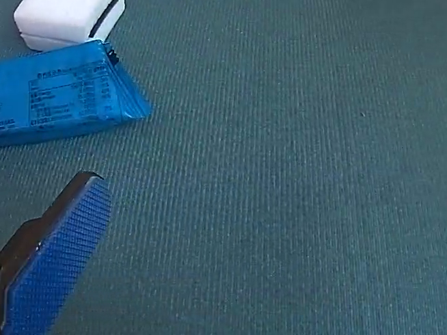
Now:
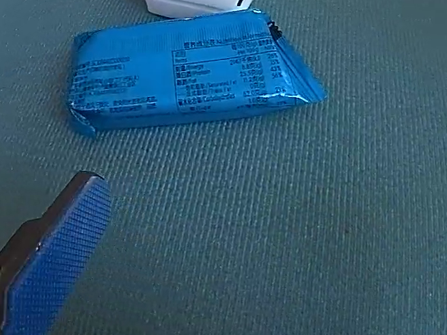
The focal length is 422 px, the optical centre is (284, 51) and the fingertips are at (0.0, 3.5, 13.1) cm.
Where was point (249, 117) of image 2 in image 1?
[93, 133]
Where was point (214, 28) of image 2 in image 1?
[62, 59]
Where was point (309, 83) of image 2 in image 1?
[138, 100]
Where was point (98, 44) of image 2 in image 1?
out of view
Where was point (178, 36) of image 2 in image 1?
[35, 68]
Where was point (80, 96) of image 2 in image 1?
out of view
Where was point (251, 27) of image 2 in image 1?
[89, 56]
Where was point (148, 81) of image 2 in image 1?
[10, 106]
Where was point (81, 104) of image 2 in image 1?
out of view
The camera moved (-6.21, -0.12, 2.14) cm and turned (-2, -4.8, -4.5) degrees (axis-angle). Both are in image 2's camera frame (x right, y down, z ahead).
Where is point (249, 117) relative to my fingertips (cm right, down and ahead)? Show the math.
Match in image 1: (93, 133)
Lens distortion: too large to triangulate
Estimated depth: about 17.0 cm
Right of the camera = (x - centre x) * depth / focal length = (249 - 284) * 17.0 / 422 = -1.4 cm
Down from the camera = (y - centre y) * depth / focal length = (117 - 51) * 17.0 / 422 = 2.7 cm
Offset = (right, down, depth) - fingertips = (-1.4, 2.7, 17.0) - (0.0, 3.5, 13.1) = (-1.4, -0.8, 3.9) cm
Between the fingers? no
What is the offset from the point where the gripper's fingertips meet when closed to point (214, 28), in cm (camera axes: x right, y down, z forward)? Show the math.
Match in image 1: (62, 59)
Lens distortion: too large to triangulate
Estimated depth: about 17.0 cm
Right of the camera = (x - centre x) * depth / focal length = (214 - 284) * 17.0 / 422 = -2.8 cm
Down from the camera = (y - centre y) * depth / focal length = (28 - 51) * 17.0 / 422 = -0.9 cm
Offset = (right, down, depth) - fingertips = (-2.8, -0.9, 17.0) - (0.0, 3.5, 13.1) = (-2.8, -4.4, 3.9) cm
Between the fingers? no
